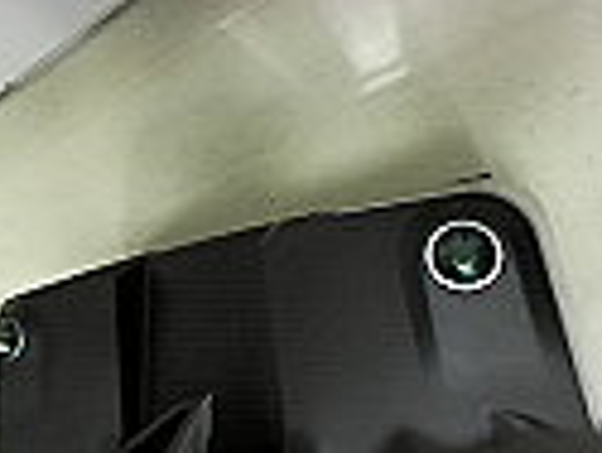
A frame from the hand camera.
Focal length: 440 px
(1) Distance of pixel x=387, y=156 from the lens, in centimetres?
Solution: It's 64.9 cm away.
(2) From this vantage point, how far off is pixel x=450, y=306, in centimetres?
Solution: Around 33.8 cm.
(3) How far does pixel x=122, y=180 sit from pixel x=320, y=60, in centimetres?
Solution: Around 44.3 cm.
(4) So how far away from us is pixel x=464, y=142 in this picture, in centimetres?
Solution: Somewhere near 60.6 cm.
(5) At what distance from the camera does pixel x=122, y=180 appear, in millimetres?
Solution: About 842 mm.
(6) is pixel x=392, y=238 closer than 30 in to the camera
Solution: Yes
